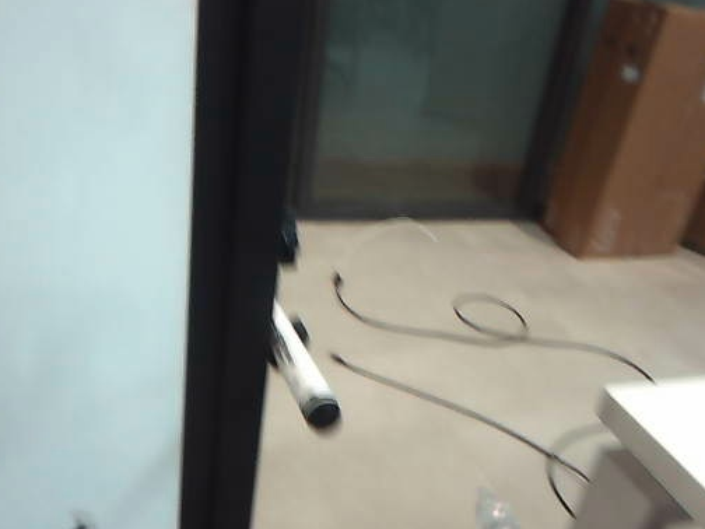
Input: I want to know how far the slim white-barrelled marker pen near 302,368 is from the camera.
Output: The depth is 27 centimeters.
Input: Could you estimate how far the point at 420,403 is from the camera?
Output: Maybe 166 centimeters.
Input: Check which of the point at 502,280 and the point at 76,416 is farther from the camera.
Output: The point at 502,280.
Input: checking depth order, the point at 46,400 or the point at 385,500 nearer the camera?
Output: That would be the point at 46,400.
